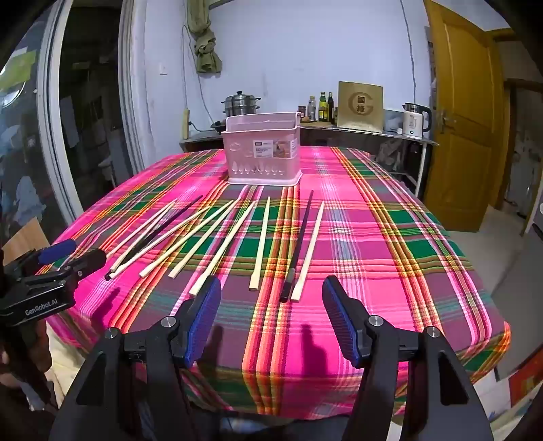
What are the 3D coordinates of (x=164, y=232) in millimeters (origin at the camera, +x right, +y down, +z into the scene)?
(-157, 8, 281)

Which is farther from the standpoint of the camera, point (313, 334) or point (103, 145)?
point (103, 145)

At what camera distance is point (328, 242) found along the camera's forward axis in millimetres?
241

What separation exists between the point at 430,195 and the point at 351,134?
0.786 meters

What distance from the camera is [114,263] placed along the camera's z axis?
0.221 m

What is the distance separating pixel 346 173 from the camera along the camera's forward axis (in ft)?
1.452

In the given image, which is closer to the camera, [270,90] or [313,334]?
[313,334]

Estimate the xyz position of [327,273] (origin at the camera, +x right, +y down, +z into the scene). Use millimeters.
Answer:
(57, 45, 200)

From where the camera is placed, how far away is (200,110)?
4.921 feet

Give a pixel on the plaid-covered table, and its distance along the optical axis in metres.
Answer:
[391,238], 0.237 metres

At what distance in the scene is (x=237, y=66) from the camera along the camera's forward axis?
1393 millimetres

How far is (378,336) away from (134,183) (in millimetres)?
662

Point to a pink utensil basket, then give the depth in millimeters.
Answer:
[263,153], 372 millimeters

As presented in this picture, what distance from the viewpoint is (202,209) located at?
13.20 inches

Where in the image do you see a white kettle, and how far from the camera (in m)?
(416, 123), 0.958 m

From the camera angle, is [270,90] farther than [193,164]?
Yes

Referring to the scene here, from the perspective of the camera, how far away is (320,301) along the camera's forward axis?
0.172m

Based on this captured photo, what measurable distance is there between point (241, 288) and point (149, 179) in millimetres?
513

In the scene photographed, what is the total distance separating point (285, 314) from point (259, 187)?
280mm

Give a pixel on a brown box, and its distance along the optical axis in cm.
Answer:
(359, 107), 103.4 cm

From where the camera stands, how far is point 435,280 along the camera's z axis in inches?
6.59
